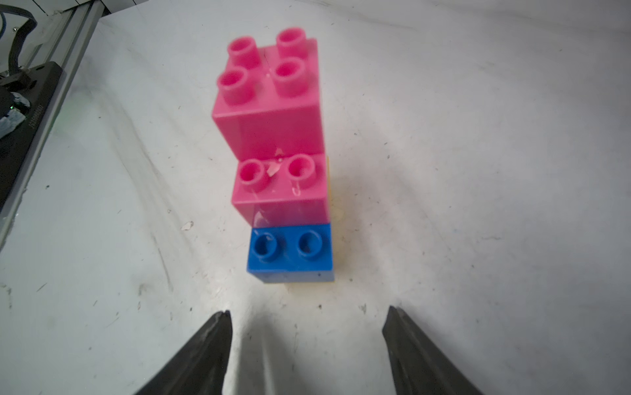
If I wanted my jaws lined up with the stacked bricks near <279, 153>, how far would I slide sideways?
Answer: About 0.010 m to the left.
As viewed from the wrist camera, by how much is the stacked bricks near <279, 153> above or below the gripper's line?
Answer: Target offset 0.065 m up.
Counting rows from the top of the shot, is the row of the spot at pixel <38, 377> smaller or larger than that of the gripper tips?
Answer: The row number is larger for the spot at pixel <38, 377>.
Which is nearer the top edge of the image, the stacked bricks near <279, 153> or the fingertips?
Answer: The stacked bricks near <279, 153> is closer to the top edge than the fingertips.
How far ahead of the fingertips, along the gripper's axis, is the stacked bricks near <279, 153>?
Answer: 0.014 m from the fingertips.
